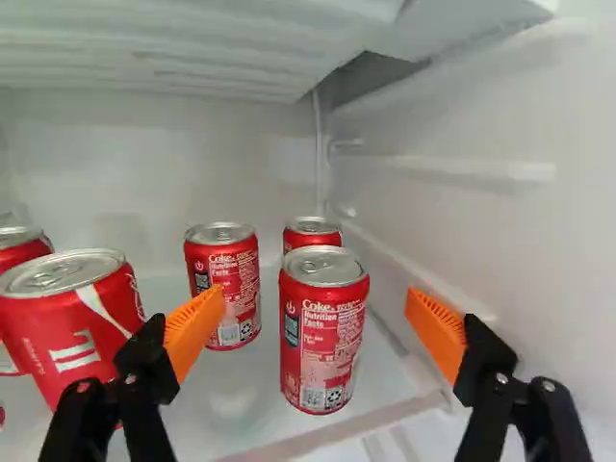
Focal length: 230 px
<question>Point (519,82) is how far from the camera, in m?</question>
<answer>0.112 m.</answer>
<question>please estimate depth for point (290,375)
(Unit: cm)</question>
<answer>15.1 cm.</answer>
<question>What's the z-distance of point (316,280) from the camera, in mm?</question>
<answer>127 mm.</answer>
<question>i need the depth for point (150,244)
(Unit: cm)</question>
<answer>31.0 cm.</answer>
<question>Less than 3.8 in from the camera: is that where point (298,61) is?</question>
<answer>No.</answer>
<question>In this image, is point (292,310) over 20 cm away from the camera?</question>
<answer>No.</answer>
